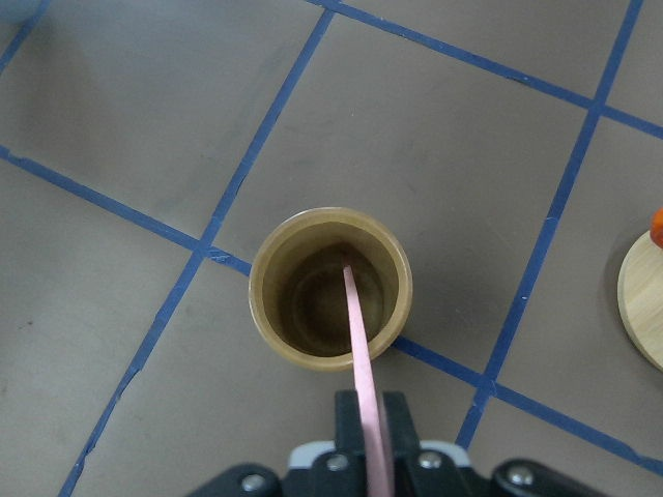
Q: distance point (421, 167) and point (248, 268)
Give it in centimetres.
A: It comes to 15.7 centimetres.
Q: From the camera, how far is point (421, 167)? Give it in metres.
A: Looks like 0.380 metres.
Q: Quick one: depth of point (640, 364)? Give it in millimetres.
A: Roughly 341 millimetres.
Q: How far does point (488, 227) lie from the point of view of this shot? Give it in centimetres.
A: Its depth is about 36.7 centimetres.
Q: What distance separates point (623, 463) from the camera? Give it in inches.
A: Its depth is about 12.9 inches.
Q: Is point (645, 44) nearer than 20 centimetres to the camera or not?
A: No.
